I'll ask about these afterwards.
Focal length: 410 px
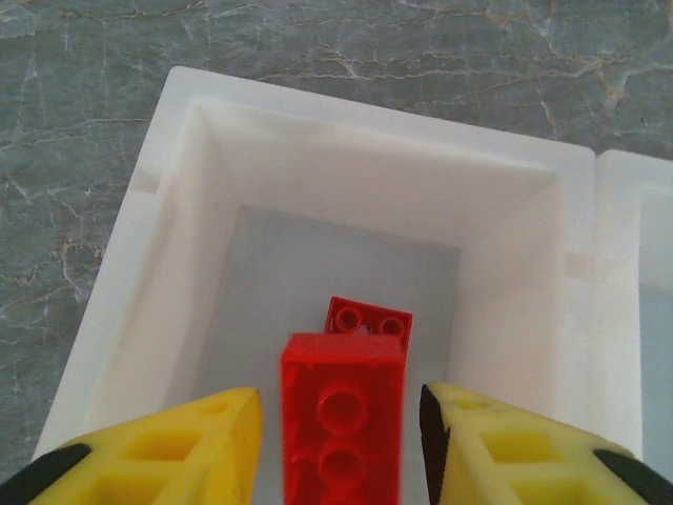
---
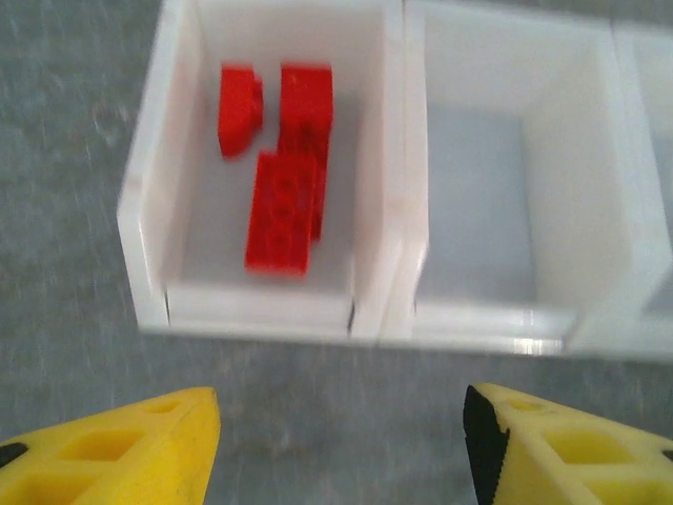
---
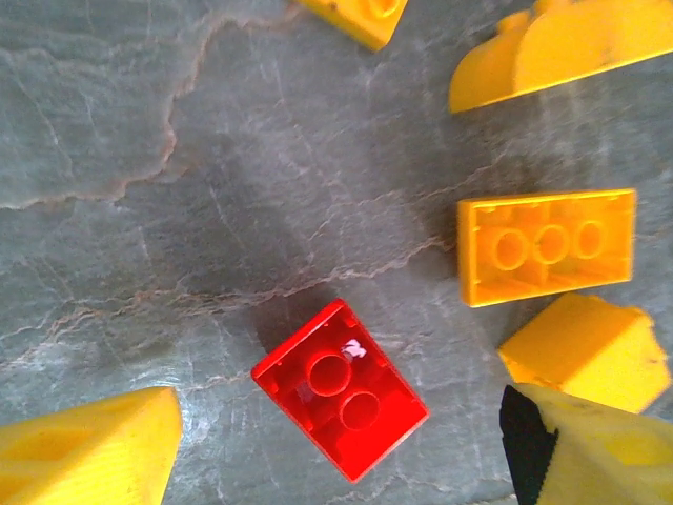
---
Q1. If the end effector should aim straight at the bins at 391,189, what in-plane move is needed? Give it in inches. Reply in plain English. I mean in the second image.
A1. Shift it 0.9 inches right and 0.7 inches up.

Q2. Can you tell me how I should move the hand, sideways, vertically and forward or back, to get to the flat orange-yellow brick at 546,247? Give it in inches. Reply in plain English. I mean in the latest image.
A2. 2.7 inches right, 0.6 inches up and 2.2 inches forward to get there.

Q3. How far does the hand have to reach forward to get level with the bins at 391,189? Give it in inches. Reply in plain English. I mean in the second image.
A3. 4.3 inches.

